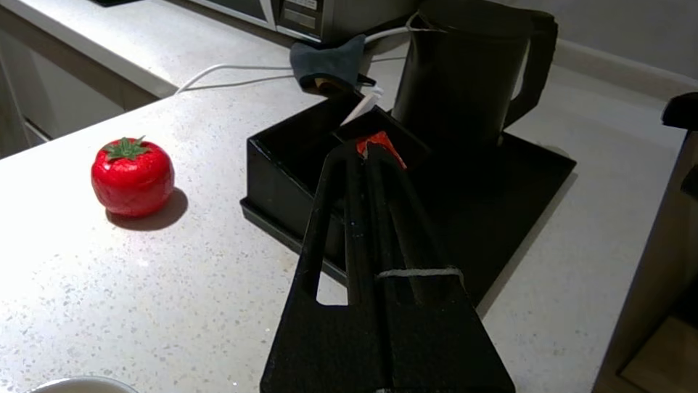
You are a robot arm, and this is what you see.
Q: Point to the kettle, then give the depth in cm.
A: (x=465, y=71), 47.5 cm
